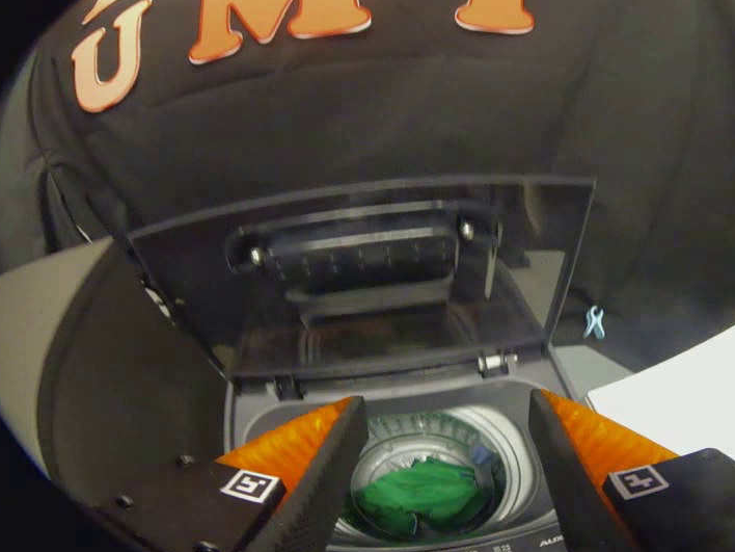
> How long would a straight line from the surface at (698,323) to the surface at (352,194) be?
The estimated distance from the surface at (352,194) to the surface at (698,323) is 119.7 centimeters.
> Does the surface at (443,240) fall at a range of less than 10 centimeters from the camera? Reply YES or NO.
NO.
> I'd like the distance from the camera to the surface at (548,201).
From the viewpoint of this photo, the surface at (548,201) is 21.4 centimeters away.
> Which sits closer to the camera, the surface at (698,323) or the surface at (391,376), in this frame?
In this photo, of the surface at (698,323) and the surface at (391,376), the one closer to the camera is the surface at (391,376).
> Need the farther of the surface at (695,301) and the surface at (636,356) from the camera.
Measured from the camera, the farther of the surface at (695,301) and the surface at (636,356) is the surface at (636,356).
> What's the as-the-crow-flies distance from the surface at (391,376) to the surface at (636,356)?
Straight-line distance, the surface at (391,376) to the surface at (636,356): 118.5 centimeters.
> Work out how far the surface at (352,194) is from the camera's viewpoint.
From the look of it, the surface at (352,194) is 21.4 centimeters from the camera.
